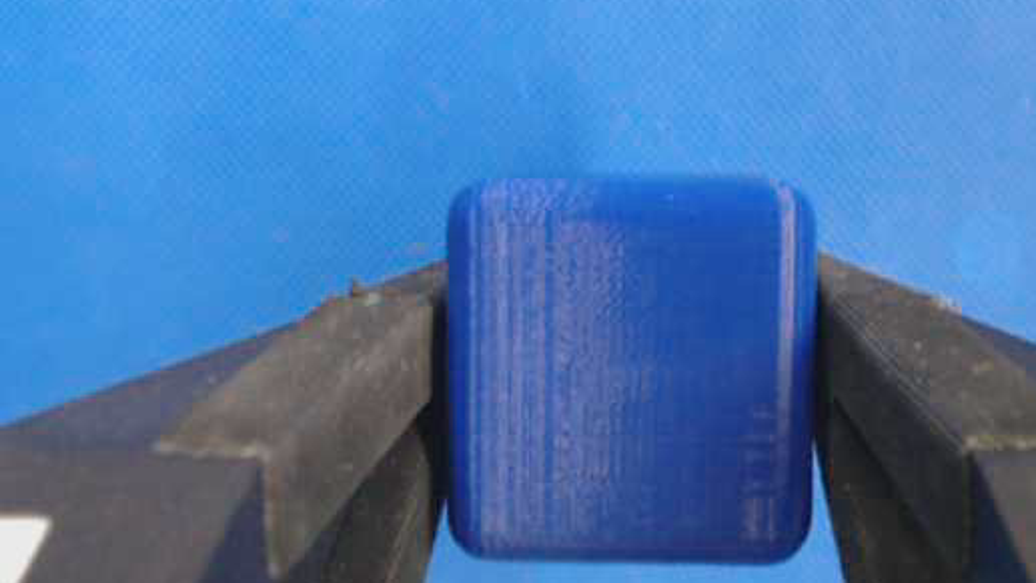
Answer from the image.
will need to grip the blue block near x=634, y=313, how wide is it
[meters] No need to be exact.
Roughly 0.04 m.
